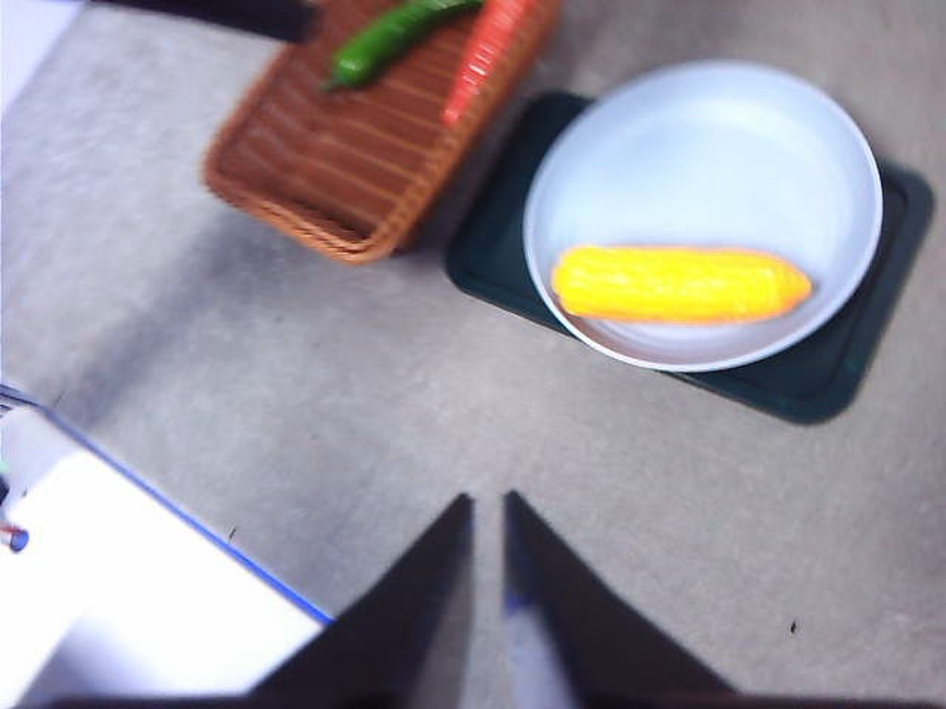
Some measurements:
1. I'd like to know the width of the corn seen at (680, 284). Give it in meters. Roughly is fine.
The true width of the corn seen at (680, 284) is 0.04 m.
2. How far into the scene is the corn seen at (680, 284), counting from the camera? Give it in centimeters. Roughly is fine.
Relative to the camera, the corn seen at (680, 284) sits at a depth of 36 cm.
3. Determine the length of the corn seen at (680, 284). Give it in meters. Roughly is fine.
The span of the corn seen at (680, 284) along its longest direction is 0.14 m.
